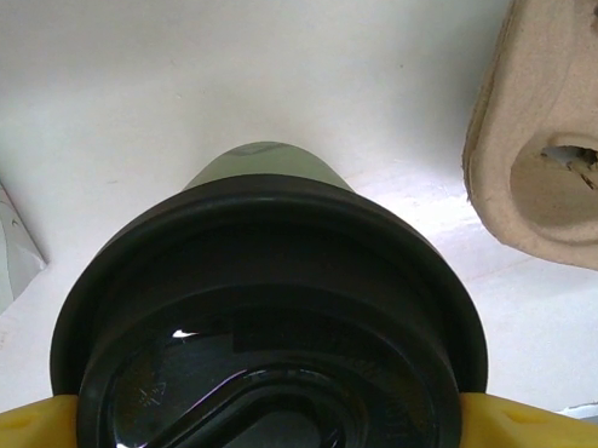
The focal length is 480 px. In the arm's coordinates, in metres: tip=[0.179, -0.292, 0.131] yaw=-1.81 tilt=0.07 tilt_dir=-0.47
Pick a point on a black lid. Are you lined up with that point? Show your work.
Black lid: at (266, 346)
Where the gripper would land: (269, 419)
Gap right in the image: about 0.000 m
Gap up in the image: about 0.027 m
Image right, in the arm's axes = (cos(yaw), sin(yaw)) = (cos(-1.81), sin(-1.81)) = (-0.237, -0.972)
Image up, in the arm's axes = (-sin(yaw), cos(yaw)) = (0.972, -0.237)
Move = gap right * image right + gap up * image up = 0.000 * (-0.237, -0.972) + 0.027 * (0.972, -0.237) = (0.026, -0.006) m
Target = tip + move = (0.179, -0.292) + (0.026, -0.006) = (0.205, -0.298) m
Length of the move = sqrt(0.026^2 + (-0.006)^2) = 0.027 m
Lined up (within 0.02 m)? 0.027 >= 0.02, so no
